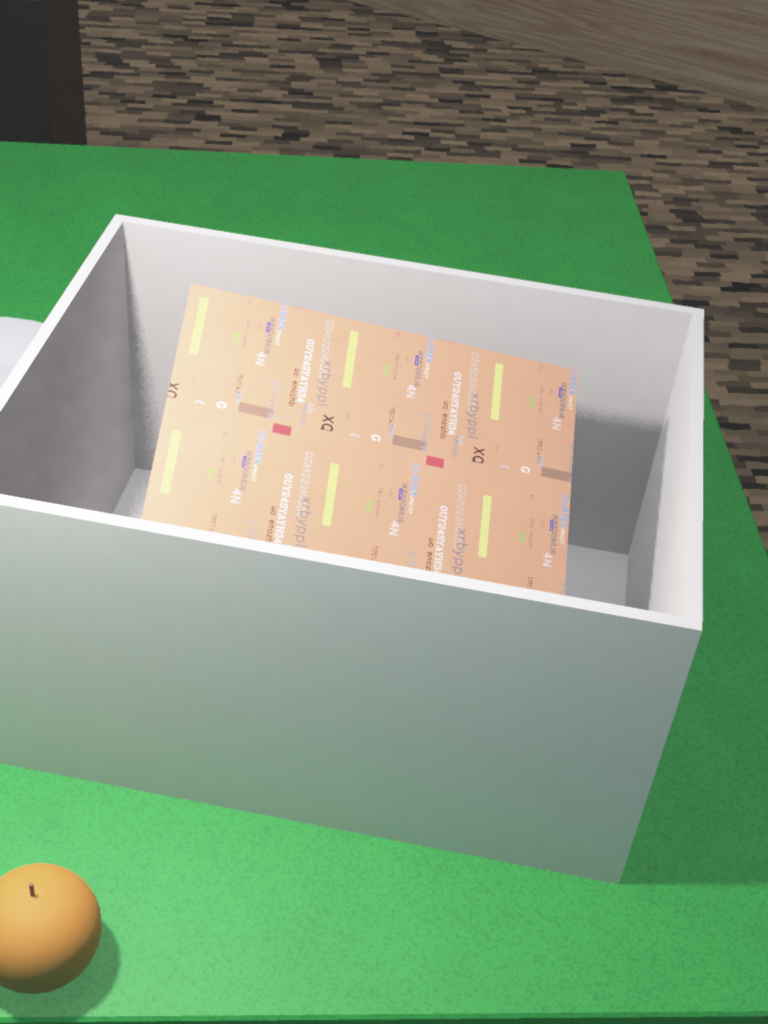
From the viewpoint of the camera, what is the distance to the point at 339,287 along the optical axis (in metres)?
0.949

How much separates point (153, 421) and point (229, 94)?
2.395 m

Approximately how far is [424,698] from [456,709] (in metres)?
0.019

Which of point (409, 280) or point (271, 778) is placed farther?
point (409, 280)

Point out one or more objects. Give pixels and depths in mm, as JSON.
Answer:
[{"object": "book", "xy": [365, 443], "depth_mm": 806}]

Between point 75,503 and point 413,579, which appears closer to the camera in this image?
point 413,579

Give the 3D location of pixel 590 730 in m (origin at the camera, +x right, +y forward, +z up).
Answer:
(0.112, 0.757, -0.118)

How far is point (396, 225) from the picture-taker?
140.6 centimetres

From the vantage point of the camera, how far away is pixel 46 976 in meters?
0.727

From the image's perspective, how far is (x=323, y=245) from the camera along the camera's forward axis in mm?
1366

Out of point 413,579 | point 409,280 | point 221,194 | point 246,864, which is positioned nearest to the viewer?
point 413,579

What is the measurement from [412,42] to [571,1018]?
3162 millimetres

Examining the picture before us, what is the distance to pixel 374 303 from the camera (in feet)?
3.125

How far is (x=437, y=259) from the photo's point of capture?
1.363 metres

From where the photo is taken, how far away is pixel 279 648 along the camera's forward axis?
2.486ft

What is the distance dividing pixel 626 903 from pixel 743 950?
7.1cm

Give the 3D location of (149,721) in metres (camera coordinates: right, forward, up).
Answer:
(-0.137, 0.818, -0.123)

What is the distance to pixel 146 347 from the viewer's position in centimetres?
101.1
